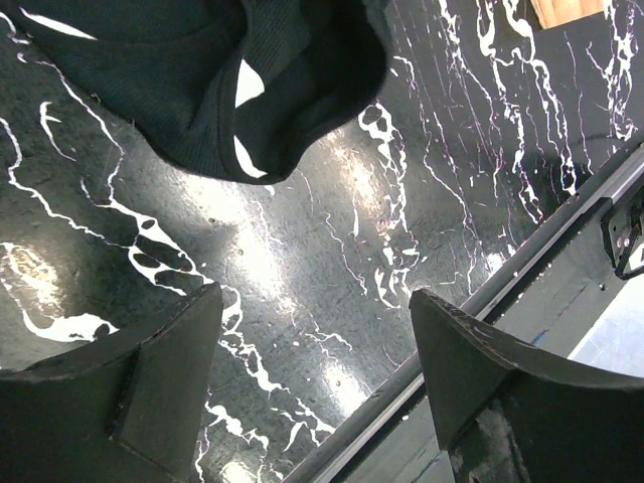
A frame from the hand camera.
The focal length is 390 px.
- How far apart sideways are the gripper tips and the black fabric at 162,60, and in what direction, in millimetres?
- Roughly 79mm left for the black fabric at 162,60.
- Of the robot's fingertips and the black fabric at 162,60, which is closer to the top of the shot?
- The black fabric at 162,60 is nearer the top of the shot than the robot's fingertips.
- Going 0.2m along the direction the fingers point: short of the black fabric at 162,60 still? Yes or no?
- no
